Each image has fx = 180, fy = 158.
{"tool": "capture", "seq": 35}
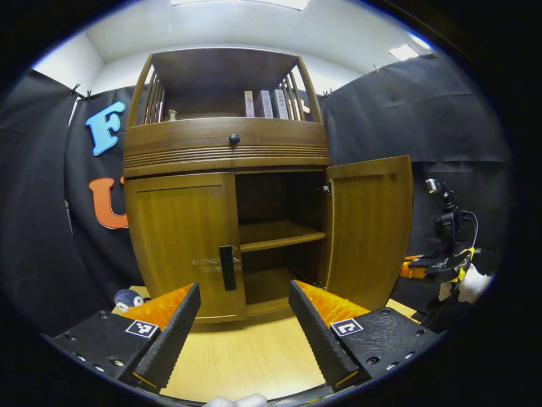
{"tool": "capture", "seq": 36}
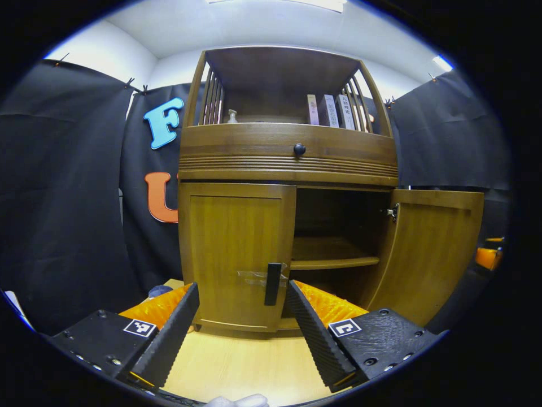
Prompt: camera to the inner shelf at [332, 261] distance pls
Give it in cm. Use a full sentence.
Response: The camera is separated from the inner shelf at [332, 261] by 41.6 cm.

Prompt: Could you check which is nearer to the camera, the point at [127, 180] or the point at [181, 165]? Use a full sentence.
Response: Of the point at [127, 180] and the point at [181, 165], nearest the camera position is the point at [181, 165].

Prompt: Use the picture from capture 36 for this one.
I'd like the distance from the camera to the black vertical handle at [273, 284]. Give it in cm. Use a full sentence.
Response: Measured from the camera, the black vertical handle at [273, 284] is 38.3 cm away.

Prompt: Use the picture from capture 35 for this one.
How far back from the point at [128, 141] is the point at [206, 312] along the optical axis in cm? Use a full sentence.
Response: Seen from the camera, the point at [206, 312] lies further off than the point at [128, 141] by about 11.0 cm.

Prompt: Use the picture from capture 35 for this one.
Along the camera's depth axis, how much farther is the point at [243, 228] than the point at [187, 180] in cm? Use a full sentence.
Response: The distance from the camera to the point at [243, 228] exceeds that to the point at [187, 180] by 27.8 cm.

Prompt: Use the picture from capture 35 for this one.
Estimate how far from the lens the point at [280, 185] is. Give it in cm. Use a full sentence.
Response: The photo places the point at [280, 185] at a depth of 81.6 cm.

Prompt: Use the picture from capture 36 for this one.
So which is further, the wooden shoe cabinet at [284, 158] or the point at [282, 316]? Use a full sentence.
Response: When the wooden shoe cabinet at [284, 158] and the point at [282, 316] are compared by camera distance, the farther is the point at [282, 316].

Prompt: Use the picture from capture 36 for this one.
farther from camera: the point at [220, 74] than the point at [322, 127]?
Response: Yes

